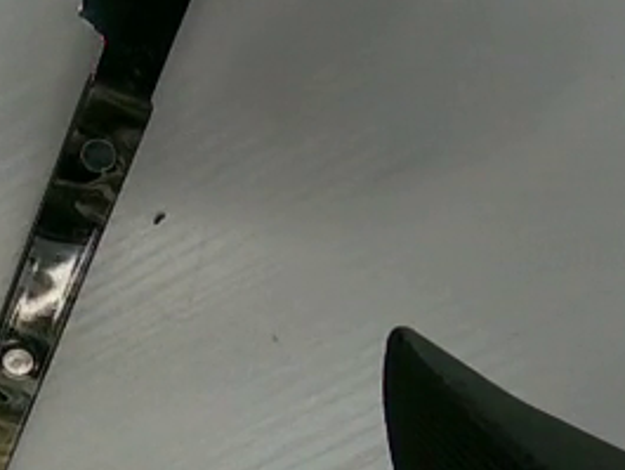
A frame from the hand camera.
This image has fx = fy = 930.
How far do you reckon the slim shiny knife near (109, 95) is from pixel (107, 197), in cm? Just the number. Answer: 1.9
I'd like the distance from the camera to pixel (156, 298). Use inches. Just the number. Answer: 7.2
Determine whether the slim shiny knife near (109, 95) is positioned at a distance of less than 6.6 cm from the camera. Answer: no
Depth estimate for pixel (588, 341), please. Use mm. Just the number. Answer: 203
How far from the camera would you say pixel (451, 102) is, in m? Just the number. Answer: 0.175
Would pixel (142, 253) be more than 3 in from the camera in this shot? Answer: yes
